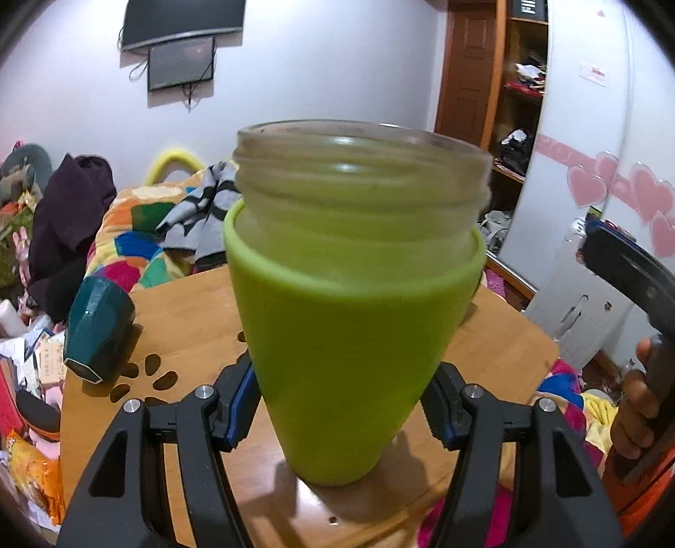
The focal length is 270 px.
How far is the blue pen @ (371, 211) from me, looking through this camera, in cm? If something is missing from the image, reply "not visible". not visible
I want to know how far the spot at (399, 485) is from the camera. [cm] 13.0 cm
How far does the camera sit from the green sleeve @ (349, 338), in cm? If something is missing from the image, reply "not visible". 4.9 cm
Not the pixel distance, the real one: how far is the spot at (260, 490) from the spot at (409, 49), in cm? 260.3 cm
